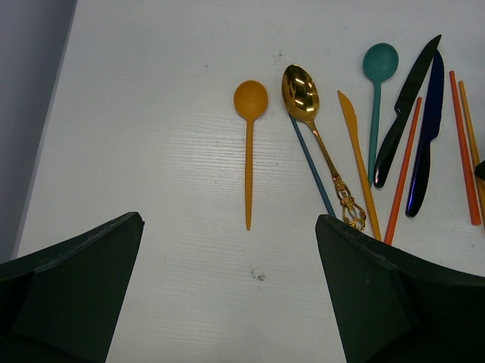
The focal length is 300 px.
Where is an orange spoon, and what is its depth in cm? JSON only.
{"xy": [249, 144], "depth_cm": 35.2}
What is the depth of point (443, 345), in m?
0.061
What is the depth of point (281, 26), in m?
0.383
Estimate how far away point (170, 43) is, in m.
0.388
